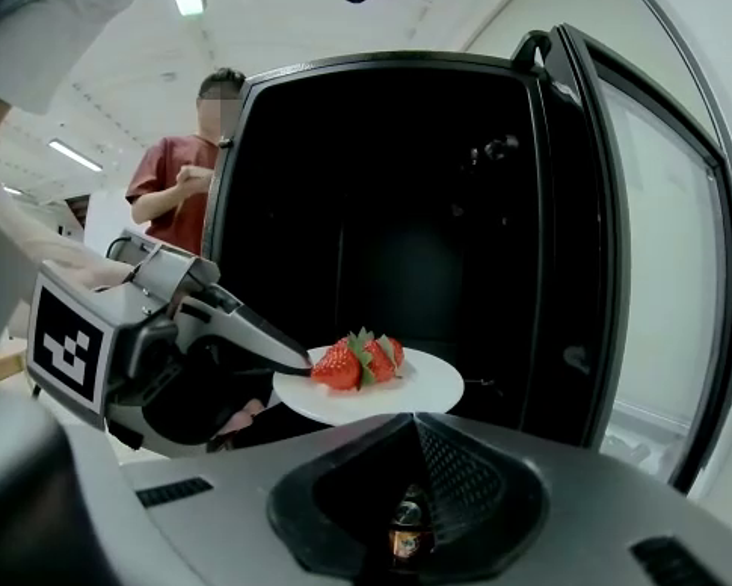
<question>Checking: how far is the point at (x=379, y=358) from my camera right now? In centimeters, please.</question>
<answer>17.4 centimeters</answer>
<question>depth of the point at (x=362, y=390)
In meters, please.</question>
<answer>0.166 meters</answer>
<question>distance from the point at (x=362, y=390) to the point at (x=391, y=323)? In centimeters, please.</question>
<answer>34.9 centimeters</answer>
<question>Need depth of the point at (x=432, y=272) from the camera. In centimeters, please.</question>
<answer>47.8 centimeters</answer>
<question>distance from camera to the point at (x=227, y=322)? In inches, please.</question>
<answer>6.3 inches</answer>
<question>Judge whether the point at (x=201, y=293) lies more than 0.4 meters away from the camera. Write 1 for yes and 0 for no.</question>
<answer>0</answer>
